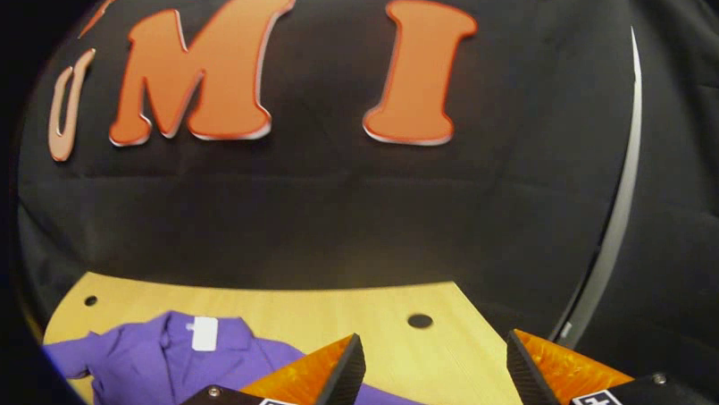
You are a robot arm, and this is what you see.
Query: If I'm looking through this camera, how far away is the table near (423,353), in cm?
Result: 44.3 centimeters
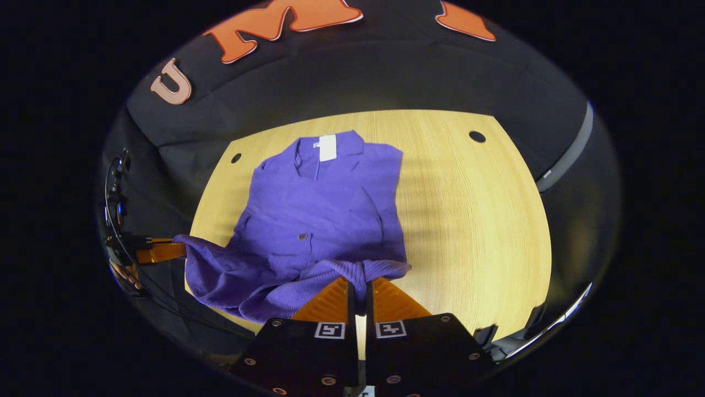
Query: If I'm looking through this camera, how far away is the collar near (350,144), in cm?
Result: 45.3 centimeters
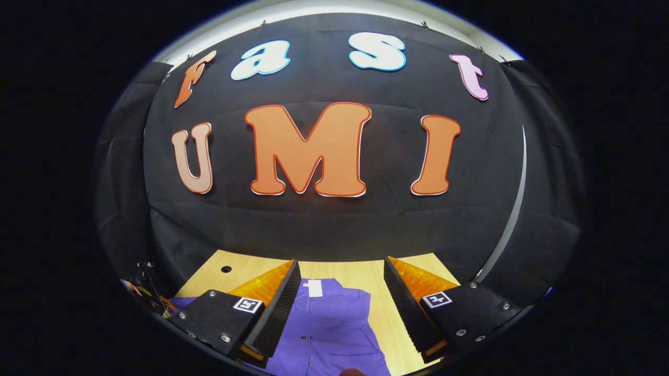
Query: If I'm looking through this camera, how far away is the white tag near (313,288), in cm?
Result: 52.4 centimeters
